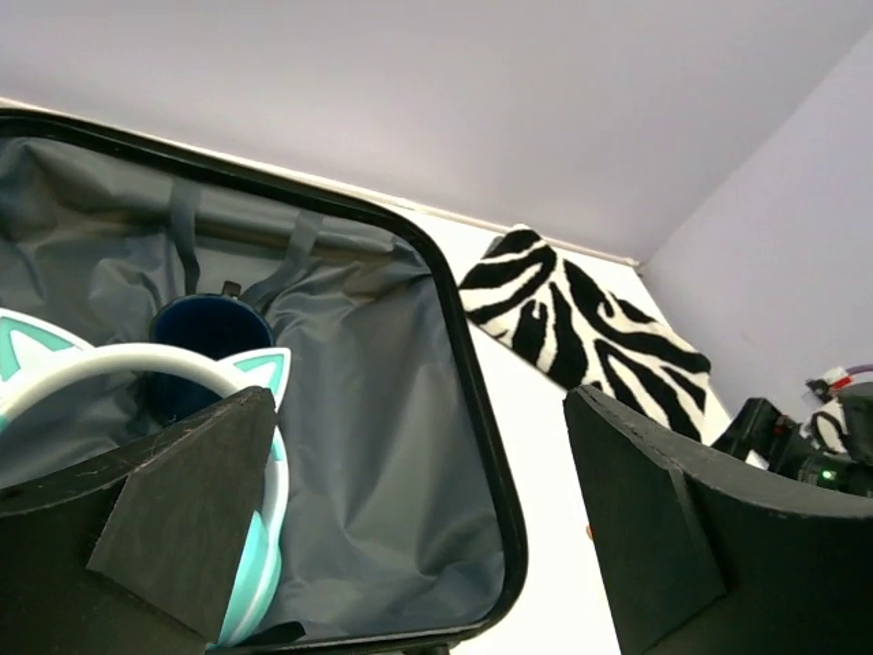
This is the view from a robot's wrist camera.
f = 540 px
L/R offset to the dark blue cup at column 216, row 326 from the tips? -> Left by 17.8 centimeters
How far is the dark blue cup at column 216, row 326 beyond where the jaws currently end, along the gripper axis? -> 19.9 centimeters
